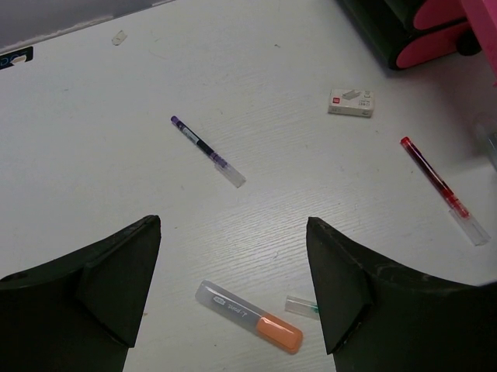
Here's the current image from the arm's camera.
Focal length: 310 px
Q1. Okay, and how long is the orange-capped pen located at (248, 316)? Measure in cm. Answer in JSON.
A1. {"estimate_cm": 12.1}

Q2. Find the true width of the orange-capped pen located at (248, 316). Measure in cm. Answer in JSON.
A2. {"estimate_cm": 2.6}

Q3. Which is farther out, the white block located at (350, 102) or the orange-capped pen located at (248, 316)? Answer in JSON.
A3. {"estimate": "white block"}

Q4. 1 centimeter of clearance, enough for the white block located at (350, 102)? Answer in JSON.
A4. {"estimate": false}

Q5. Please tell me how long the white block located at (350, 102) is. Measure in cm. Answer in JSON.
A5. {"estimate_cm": 5.5}

